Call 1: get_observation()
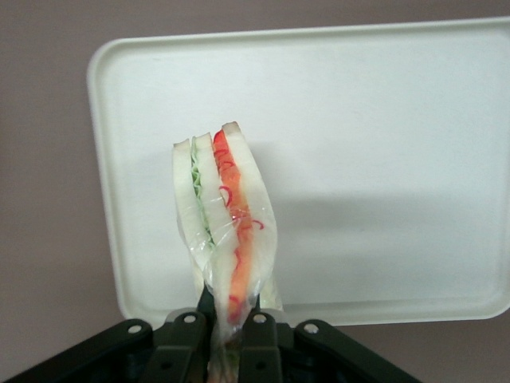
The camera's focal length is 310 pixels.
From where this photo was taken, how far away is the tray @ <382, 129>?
27.1 cm
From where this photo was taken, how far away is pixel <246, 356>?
8.9 cm
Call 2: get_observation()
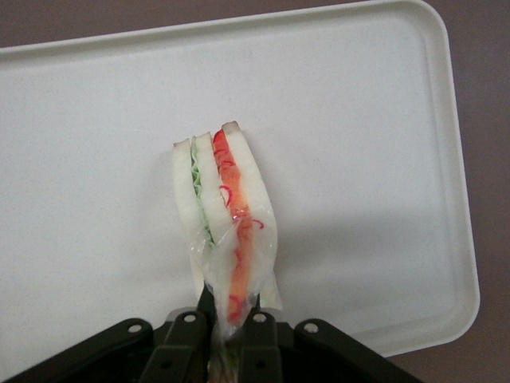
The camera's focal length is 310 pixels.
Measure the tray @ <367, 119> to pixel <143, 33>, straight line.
17.4 cm
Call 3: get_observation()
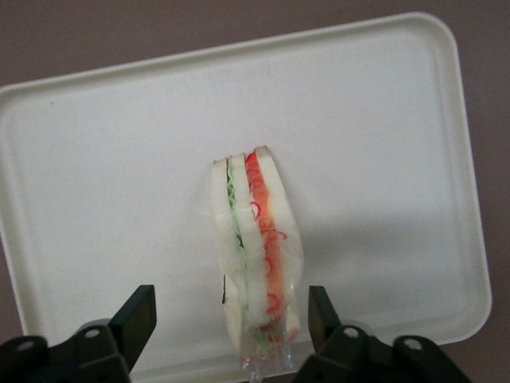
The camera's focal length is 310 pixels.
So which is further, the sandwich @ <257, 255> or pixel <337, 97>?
Pixel <337, 97>
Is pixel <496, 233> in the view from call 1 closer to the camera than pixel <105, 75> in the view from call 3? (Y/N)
N
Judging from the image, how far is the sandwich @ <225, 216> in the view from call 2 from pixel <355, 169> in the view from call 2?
12.8 cm
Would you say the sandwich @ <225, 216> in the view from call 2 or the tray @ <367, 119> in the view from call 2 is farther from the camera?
The tray
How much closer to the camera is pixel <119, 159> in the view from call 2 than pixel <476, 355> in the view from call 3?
4.2 cm
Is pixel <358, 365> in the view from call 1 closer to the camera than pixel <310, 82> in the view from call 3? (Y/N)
Y
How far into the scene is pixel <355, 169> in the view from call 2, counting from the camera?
23.8 cm
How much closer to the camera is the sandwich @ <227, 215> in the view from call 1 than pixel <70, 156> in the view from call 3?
9.8 cm
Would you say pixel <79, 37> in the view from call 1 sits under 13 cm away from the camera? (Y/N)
N
